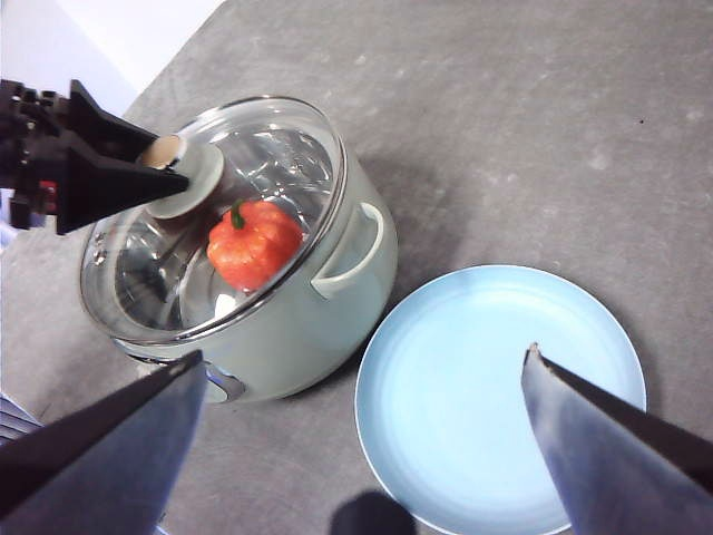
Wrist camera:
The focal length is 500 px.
Tapping the plate @ (501,390) on its right edge sends it which way, away from the centre or toward the centre of the image?

toward the centre

In a sideways sweep starting at the far left edge of the camera view, does the gripper line up with the orange-red pumpkin after or before its current spot?

before

